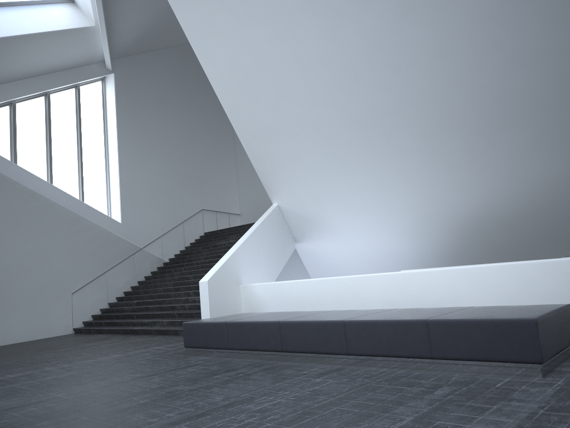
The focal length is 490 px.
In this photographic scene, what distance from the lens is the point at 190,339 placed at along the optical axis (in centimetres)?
843

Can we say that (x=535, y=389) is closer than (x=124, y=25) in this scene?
Yes

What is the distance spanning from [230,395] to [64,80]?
15.1 meters

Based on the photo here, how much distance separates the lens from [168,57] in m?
22.4

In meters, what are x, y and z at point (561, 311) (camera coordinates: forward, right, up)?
(5.53, 3.10, -1.09)

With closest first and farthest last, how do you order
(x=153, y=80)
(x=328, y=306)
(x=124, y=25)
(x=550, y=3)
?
(x=550, y=3)
(x=328, y=306)
(x=124, y=25)
(x=153, y=80)

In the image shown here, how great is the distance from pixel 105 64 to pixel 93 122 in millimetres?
2260

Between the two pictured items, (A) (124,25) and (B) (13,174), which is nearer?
(B) (13,174)

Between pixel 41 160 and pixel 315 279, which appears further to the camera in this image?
pixel 41 160

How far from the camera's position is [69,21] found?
15.3m

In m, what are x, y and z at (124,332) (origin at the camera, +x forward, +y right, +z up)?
(13.80, -4.47, -3.31)

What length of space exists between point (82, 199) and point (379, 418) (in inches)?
626

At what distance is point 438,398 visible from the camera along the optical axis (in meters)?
4.40

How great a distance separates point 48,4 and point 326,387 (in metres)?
14.9

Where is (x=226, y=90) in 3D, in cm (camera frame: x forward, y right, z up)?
(1342, -158, 337)

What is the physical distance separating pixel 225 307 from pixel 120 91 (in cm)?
1120

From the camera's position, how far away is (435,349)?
216 inches

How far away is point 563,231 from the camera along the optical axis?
435 inches

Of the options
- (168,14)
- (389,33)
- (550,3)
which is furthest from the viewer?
(168,14)

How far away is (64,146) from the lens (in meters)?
17.3

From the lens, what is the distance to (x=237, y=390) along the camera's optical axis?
5413 mm

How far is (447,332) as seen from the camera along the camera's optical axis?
17.7 ft

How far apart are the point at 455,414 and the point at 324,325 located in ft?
9.07
